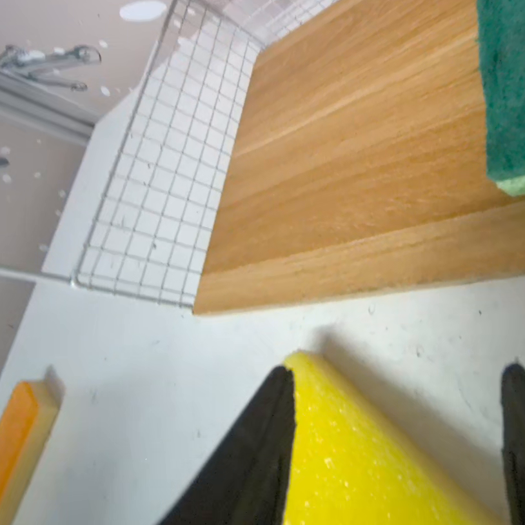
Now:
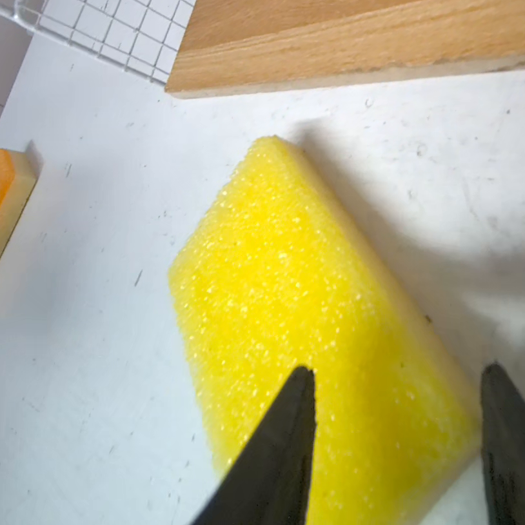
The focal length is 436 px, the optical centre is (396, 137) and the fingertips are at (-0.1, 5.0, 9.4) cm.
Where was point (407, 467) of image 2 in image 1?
out of view
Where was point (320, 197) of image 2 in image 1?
[350, 397]
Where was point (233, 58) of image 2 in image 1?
[252, 280]
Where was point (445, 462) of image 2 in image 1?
out of view
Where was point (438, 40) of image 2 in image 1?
[417, 264]
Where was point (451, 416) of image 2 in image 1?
out of view
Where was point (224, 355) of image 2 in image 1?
out of view
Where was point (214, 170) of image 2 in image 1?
[242, 384]
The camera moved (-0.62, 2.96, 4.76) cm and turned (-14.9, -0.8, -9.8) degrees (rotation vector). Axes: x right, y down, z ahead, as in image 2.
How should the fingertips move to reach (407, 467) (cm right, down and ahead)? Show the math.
Same point in image 1: out of view, so can't triangulate
Depth ~ 9.5 cm
Right of the camera ~ 0.2 cm
Down from the camera ~ 6.8 cm
Offset = (right, down, depth) - fingertips = (0.2, 6.8, 9.5) - (-0.1, 5.0, 9.4) = (0.3, 1.8, 0.1) cm
Would closing now pinch that exact spot? maybe
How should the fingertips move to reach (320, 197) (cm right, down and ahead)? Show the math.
Same point in image 1: (350, 397)
Lens distortion: small, but non-square pixels can throw off triangulation
Depth ~ 14.3 cm
Right of the camera = (x - centre x) * depth / focal length = (320 - 396) * 14.3 / 436 = -2.5 cm
Down from the camera = (y - centre y) * depth / focal length = (197 - 137) * 14.3 / 436 = 2.0 cm
Offset = (right, down, depth) - fingertips = (-2.5, 2.0, 14.3) - (-0.1, 5.0, 9.4) = (-2.4, -3.0, 4.9) cm
Would closing now pinch that exact spot? no
